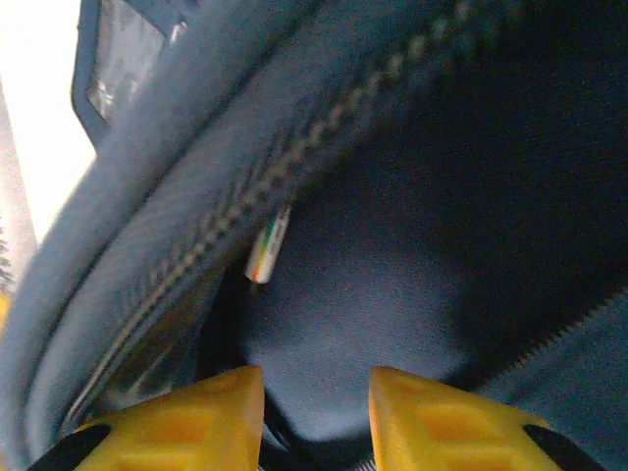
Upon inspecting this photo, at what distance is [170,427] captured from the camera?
69 millimetres

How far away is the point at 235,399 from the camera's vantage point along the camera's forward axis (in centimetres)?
7.3

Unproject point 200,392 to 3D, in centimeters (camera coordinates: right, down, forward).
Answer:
(-2.2, 3.0, 7.5)

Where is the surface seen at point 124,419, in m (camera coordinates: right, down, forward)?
(-0.033, 0.031, 0.065)

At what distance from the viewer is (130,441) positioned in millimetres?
59

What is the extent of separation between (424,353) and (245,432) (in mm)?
68

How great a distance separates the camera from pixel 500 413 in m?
0.068

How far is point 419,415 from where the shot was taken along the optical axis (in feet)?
0.224

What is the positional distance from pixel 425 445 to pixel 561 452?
0.065 feet

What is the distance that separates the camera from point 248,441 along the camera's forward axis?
0.074 m

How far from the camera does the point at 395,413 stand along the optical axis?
0.069m

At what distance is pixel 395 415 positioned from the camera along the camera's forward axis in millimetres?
68

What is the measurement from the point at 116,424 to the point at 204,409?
0.047 feet

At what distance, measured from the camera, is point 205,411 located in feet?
0.229

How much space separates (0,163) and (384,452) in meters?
0.850

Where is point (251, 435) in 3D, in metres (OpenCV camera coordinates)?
(-0.013, 0.040, 0.078)
